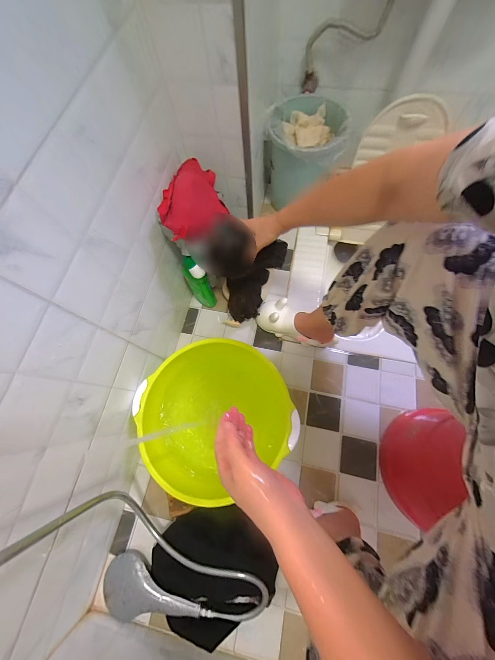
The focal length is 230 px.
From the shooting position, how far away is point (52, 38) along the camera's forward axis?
28.8cm

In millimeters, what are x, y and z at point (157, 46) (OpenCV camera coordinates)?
(-171, -542, 448)

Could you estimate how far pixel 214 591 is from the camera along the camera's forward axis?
52.1 cm

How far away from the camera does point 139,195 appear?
1.567ft

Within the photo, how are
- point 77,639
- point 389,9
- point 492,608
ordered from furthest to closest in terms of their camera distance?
point 389,9, point 77,639, point 492,608

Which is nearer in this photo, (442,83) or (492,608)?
(492,608)

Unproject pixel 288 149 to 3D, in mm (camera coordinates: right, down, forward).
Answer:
(117, -516, 672)

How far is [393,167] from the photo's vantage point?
0.927 ft

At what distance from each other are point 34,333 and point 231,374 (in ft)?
1.370

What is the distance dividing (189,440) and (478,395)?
0.584 m

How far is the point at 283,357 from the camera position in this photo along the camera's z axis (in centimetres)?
75.0

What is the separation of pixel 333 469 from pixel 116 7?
3.364ft

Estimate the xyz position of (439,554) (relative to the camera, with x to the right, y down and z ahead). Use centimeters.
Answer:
(24.7, 28.9, 30.3)

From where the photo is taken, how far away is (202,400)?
64.1cm

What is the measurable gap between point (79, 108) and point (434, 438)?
0.878 metres

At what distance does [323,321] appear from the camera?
63.9cm

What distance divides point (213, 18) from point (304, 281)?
62.5 centimetres

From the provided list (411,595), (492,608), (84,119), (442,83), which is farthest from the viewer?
(442,83)

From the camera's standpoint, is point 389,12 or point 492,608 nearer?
point 492,608

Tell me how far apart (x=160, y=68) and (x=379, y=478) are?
42.05 inches

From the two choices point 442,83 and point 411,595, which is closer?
point 411,595

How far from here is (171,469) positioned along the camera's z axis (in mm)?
573

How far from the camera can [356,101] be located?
2.670 feet
